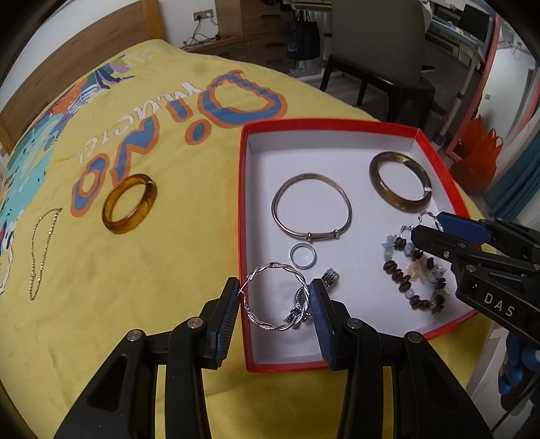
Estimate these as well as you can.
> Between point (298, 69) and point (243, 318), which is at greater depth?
point (298, 69)
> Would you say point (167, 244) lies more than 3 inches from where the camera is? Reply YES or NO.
YES
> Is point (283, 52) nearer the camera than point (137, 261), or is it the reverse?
point (137, 261)
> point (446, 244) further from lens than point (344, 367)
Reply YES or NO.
YES
